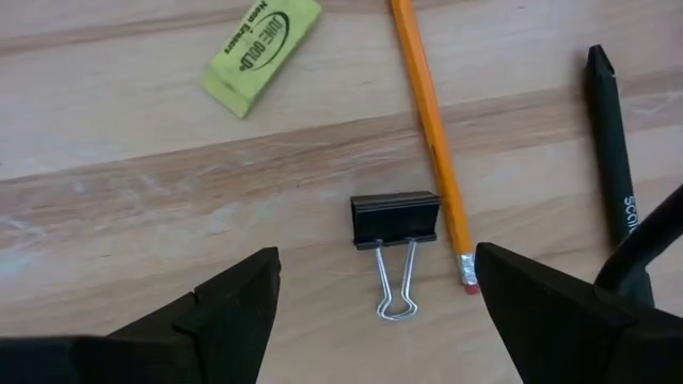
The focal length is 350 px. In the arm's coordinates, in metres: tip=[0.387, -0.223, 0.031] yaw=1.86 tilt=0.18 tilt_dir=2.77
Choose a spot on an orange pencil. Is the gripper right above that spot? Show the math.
Orange pencil: at (432, 128)
Going straight down, the gripper lands at: (365, 236)
Gap right in the image ~ 0.026 m
Gap up in the image ~ 0.039 m
Image right, in the arm's axes = (cos(yaw), sin(yaw)) = (cos(1.86), sin(1.86)) = (-0.285, 0.958)
Image up, in the arm's axes = (-sin(yaw), cos(yaw)) = (-0.958, -0.285)
Move = gap right * image right + gap up * image up = 0.026 * (-0.285, 0.958) + 0.039 * (-0.958, -0.285) = (-0.045, 0.014) m
Goal = tip + move = (0.387, -0.223) + (-0.045, 0.014) = (0.342, -0.209) m
Distance to move = sqrt((-0.045)**2 + 0.014**2) = 0.047 m
Lined up (within 0.02 m)? 0.047 >= 0.02, so no
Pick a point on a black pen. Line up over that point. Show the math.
Black pen: at (608, 140)
Going straight down, the gripper lands at: (365, 236)
Gap right in the image ~ 0.100 m
Gap up in the image ~ 0.035 m
Image right, in the arm's axes = (cos(yaw), sin(yaw)) = (cos(1.86), sin(1.86)) = (-0.285, 0.958)
Image up, in the arm's axes = (-sin(yaw), cos(yaw)) = (-0.958, -0.285)
Move = gap right * image right + gap up * image up = 0.100 * (-0.285, 0.958) + 0.035 * (-0.958, -0.285) = (-0.062, 0.086) m
Goal = tip + move = (0.387, -0.223) + (-0.062, 0.086) = (0.325, -0.137) m
Distance to move = sqrt((-0.062)**2 + 0.086**2) = 0.106 m
Lined up to begin with (within 0.02 m)? 0.106 >= 0.02, so no
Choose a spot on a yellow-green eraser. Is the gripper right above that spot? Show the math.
Yellow-green eraser: at (261, 56)
Going straight down, the gripper lands at: (365, 236)
Gap right in the image ~ -0.035 m
Gap up in the image ~ 0.065 m
Image right, in the arm's axes = (cos(yaw), sin(yaw)) = (cos(1.86), sin(1.86)) = (-0.285, 0.958)
Image up, in the arm's axes = (-sin(yaw), cos(yaw)) = (-0.958, -0.285)
Move = gap right * image right + gap up * image up = -0.035 * (-0.285, 0.958) + 0.065 * (-0.958, -0.285) = (-0.052, -0.052) m
Goal = tip + move = (0.387, -0.223) + (-0.052, -0.052) = (0.335, -0.275) m
Distance to move = sqrt((-0.052)**2 + (-0.052)**2) = 0.074 m
Lined up (within 0.02 m)? 0.074 >= 0.02, so no
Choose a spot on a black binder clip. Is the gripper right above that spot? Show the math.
Black binder clip: at (395, 223)
Going straight down, the gripper lands at: (365, 236)
Gap right in the image ~ 0.011 m
Gap up in the image ~ 0.005 m
Image right, in the arm's axes = (cos(yaw), sin(yaw)) = (cos(1.86), sin(1.86)) = (-0.285, 0.958)
Image up, in the arm's axes = (-sin(yaw), cos(yaw)) = (-0.958, -0.285)
Move = gap right * image right + gap up * image up = 0.011 * (-0.285, 0.958) + 0.005 * (-0.958, -0.285) = (-0.008, 0.009) m
Goal = tip + move = (0.387, -0.223) + (-0.008, 0.009) = (0.379, -0.214) m
Distance to move = sqrt((-0.008)**2 + 0.009**2) = 0.012 m
Lined up (within 0.02 m)? 0.012 < 0.02, so yes
